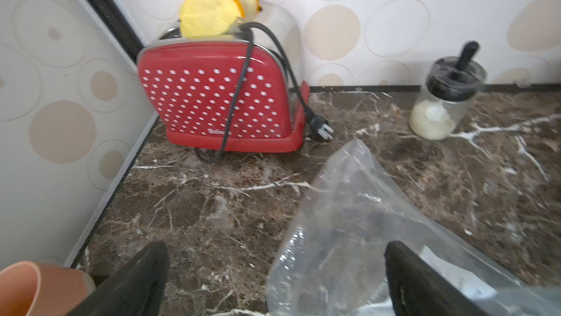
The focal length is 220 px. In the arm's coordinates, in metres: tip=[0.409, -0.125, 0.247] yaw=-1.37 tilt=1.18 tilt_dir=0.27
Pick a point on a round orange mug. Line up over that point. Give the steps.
Round orange mug: pixel (45, 300)
Where the gripper would land: (304, 302)
Offset right in the picture ≈ -0.290 m
Offset up in the picture ≈ 0.000 m
Picture right, in the arm's axes = (cos(yaw), sin(yaw)) = (cos(-1.37), sin(-1.37)) = (0.199, -0.980)
Picture up, in the arm's axes = (-sin(yaw), cos(yaw)) = (0.980, 0.199)
Move = offset right * picture right + offset up * picture up = -0.290 * (0.199, -0.980) + 0.000 * (0.980, 0.199) = (-0.058, 0.284) m
Target = tip + move = (0.409, -0.125) + (-0.058, 0.284) = (0.351, 0.159) m
Length of the move = sqrt((-0.058)^2 + 0.284^2) = 0.290 m
Lined up already (within 0.02 m)? 0.290 >= 0.02, so no
